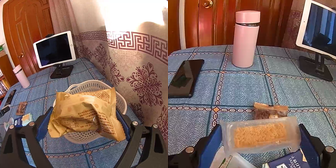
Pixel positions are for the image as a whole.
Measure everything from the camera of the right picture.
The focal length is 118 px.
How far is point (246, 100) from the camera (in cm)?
24.4
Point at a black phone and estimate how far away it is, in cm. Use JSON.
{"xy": [185, 78], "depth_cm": 25.5}
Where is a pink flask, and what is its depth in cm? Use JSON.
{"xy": [246, 38], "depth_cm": 27.8}
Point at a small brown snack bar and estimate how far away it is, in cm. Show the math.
Location: (269, 112)
Edges: (253, 110), (288, 110)
Span in the image = 288 - 253 = 35 px
Actual span: about 6.5 cm
Distance from the camera = focal length * actual span / span in the image = 118 * 6.5 / 35 = 21.9 cm
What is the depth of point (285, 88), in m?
0.30
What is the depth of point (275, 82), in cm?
30.8
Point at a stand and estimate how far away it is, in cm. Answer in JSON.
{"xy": [316, 68], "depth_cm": 37.4}
